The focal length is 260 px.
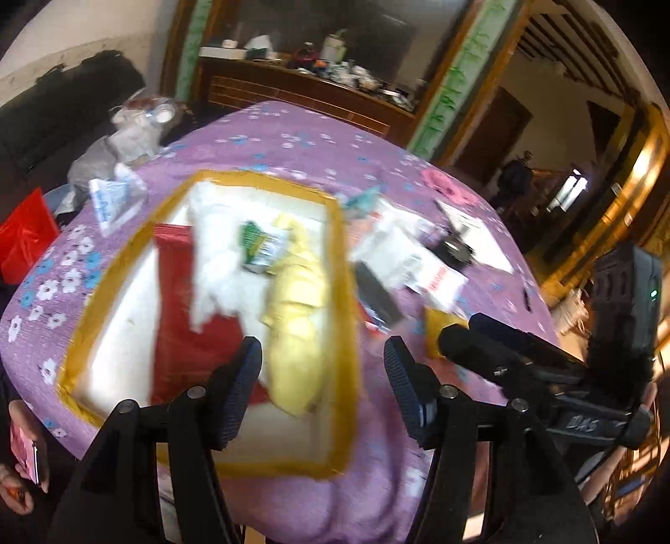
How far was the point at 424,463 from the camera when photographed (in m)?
0.16

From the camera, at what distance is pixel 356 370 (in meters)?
0.16

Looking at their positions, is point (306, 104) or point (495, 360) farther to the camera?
point (306, 104)

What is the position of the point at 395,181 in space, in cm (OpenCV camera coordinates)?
(16.0, -20.6, 52.6)

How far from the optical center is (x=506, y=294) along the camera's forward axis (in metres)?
0.41

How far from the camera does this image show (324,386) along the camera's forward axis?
18.1cm

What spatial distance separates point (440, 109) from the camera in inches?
44.23

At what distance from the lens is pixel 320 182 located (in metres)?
0.36

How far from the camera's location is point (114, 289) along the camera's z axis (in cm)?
15.6

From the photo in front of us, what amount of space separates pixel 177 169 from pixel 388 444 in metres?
0.39

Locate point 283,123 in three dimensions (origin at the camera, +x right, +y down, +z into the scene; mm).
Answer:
(-95, -374, 552)

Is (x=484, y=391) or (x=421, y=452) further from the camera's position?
(x=484, y=391)

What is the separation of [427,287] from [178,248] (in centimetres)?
27.6

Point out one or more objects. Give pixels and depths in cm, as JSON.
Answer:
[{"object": "red packet", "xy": [180, 331], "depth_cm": 15.3}, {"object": "blue-white sachet", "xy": [113, 201], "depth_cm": 19.8}, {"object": "knotted yellow towel", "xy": [297, 301], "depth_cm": 19.2}, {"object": "green-and-white pouch", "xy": [262, 247], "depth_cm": 23.0}, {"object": "knotted white towel", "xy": [214, 260], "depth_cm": 16.6}, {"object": "dark flat pack", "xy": [377, 297], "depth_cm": 25.1}]

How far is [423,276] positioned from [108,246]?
1.188ft

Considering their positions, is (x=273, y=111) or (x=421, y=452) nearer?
(x=421, y=452)

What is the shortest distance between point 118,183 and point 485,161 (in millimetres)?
5020

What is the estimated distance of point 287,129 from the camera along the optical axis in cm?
53.1
